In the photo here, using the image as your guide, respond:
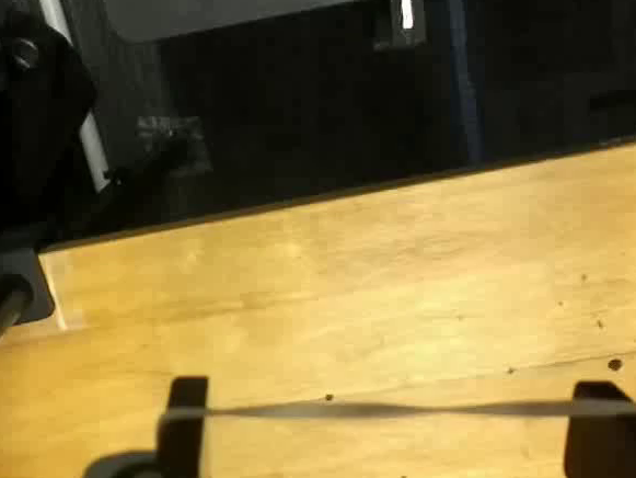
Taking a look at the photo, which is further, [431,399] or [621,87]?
[621,87]

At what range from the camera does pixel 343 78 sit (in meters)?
1.520

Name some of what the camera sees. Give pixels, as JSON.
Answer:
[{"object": "pale rubber band", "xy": [338, 411]}]

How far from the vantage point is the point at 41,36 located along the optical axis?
147.8 centimetres

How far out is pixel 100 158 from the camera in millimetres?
1571

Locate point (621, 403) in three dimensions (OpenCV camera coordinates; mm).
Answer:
(55, 30, 151)

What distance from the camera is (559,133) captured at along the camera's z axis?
1.556 meters

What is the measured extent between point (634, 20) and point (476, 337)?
3.619 feet

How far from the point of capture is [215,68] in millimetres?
1517

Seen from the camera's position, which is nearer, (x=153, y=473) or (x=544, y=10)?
(x=153, y=473)

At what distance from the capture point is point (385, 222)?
56.7 cm

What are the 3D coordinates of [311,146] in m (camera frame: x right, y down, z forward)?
(-0.015, -0.175, 1.557)

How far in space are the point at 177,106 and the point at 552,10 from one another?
692 mm

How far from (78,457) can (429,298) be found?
1.015ft

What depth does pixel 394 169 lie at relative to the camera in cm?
157.0

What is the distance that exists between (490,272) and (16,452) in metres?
0.400

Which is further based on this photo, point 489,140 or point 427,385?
point 489,140

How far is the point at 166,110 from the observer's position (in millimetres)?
1544
